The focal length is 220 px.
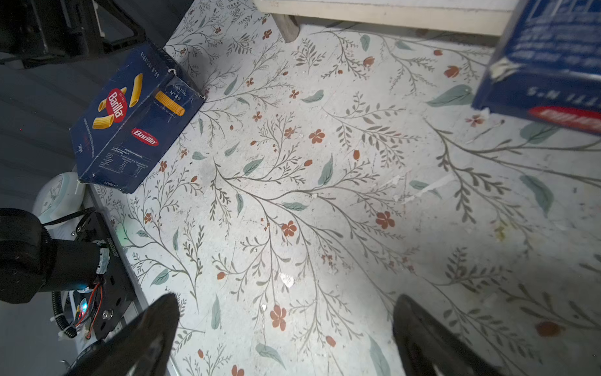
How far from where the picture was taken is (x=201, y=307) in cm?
23.2

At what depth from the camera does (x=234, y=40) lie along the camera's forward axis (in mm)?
356

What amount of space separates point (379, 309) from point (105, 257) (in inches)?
14.45

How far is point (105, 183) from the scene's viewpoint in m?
0.304

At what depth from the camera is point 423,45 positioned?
0.220 metres

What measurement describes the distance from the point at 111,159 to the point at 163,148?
0.067 meters

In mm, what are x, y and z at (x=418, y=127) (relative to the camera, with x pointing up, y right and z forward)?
(50, 103, 200)

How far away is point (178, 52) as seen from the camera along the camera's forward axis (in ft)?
1.394

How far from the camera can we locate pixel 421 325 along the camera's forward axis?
0.080m

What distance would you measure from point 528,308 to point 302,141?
0.206m

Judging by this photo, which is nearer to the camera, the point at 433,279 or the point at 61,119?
the point at 433,279

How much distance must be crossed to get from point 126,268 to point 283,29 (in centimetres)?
37.6

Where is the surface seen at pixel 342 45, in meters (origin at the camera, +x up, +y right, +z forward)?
(0.158, 0.049, 0.261)

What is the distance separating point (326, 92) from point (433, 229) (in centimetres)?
16.7

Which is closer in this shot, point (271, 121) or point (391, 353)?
point (391, 353)

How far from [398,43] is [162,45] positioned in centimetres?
53.2

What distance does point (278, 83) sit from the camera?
28.4cm

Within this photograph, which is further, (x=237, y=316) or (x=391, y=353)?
(x=237, y=316)

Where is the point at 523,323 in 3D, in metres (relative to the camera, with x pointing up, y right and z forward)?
(-0.076, 0.133, 0.143)

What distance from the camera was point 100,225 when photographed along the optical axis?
346 millimetres

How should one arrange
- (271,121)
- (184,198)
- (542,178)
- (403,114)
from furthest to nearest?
(184,198), (271,121), (403,114), (542,178)

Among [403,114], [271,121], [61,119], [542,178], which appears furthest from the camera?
[61,119]

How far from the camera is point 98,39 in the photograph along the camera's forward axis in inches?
6.86
